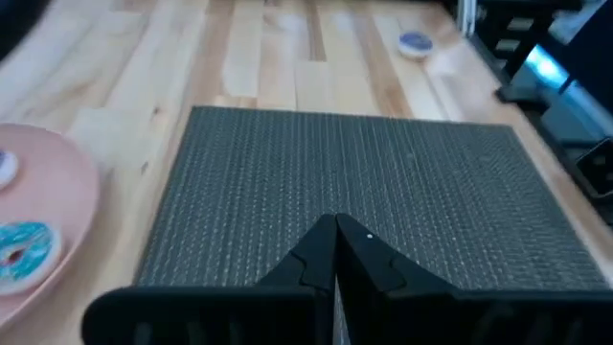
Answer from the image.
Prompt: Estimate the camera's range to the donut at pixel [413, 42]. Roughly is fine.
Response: The depth is 0.43 metres.

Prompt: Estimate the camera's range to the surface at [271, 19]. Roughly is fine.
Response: The depth is 0.47 metres.

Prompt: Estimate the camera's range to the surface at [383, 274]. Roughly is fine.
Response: The depth is 0.06 metres.

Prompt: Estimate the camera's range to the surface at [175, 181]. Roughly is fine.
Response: The depth is 0.27 metres.

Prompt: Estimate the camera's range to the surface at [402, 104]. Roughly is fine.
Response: The depth is 0.36 metres.

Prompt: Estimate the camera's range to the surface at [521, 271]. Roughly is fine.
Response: The depth is 0.24 metres.

